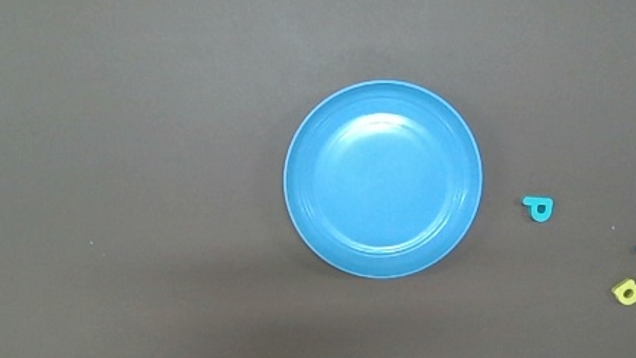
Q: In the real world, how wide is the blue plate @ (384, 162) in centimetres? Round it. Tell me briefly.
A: The width of the blue plate @ (384, 162) is 20 cm.
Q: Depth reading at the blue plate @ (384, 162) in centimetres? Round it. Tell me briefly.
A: The blue plate @ (384, 162) sits 57 cm from the camera.
